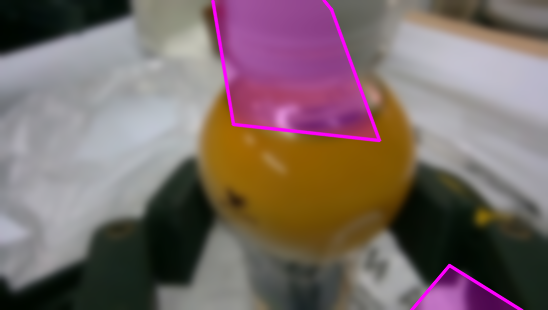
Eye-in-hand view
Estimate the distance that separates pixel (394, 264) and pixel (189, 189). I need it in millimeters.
135 millimetres.

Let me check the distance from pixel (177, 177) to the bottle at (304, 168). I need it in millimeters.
42 millimetres.

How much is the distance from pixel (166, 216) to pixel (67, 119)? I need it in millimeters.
114 millimetres.

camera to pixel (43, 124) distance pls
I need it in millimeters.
137 millimetres.

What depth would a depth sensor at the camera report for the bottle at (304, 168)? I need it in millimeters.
59 millimetres.

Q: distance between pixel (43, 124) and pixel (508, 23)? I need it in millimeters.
1945 millimetres.

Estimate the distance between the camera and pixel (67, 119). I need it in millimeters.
143 millimetres.

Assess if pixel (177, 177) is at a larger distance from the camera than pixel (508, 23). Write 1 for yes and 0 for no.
0

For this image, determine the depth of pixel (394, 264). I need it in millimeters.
159 millimetres.

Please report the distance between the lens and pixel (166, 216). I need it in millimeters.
69 millimetres.

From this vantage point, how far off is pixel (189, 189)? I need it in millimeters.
77 millimetres.

